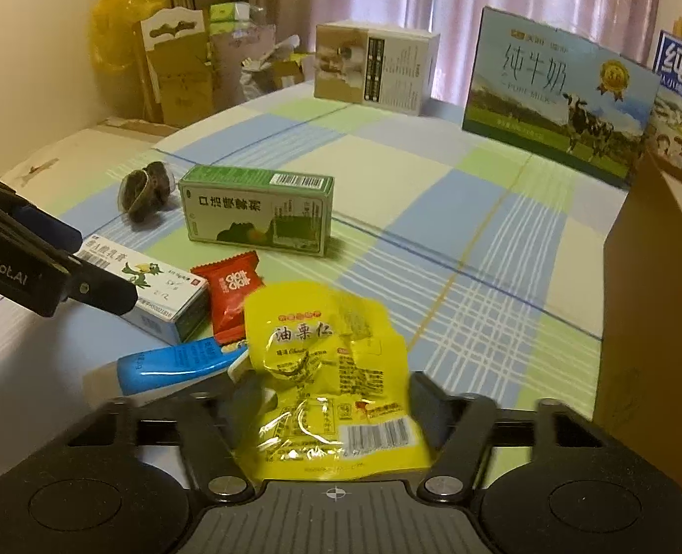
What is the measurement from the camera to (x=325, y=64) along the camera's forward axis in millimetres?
526

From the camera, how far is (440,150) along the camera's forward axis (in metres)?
0.442

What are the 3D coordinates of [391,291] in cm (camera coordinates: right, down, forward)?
(3.5, 1.0, 25.6)

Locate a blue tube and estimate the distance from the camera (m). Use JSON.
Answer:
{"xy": [178, 363], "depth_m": 0.174}

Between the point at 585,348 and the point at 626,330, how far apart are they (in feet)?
0.137

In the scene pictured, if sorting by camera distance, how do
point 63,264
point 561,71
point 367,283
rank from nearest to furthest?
point 63,264 < point 367,283 < point 561,71

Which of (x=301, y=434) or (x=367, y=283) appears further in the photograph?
(x=367, y=283)

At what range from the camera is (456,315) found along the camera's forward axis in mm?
243

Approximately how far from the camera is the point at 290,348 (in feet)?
0.506

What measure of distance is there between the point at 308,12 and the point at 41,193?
1344 mm

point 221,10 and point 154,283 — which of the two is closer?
point 154,283

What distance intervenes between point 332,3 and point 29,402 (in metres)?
1.735

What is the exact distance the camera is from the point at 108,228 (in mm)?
294

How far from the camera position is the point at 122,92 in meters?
1.228

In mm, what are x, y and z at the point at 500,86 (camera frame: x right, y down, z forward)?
(226, -270, 440)

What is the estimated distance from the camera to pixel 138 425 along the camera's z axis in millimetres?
74

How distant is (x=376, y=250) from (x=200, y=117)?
3.530 feet

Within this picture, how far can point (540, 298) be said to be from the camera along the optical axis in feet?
0.853

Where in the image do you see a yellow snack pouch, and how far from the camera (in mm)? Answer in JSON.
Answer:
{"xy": [326, 373], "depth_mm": 148}
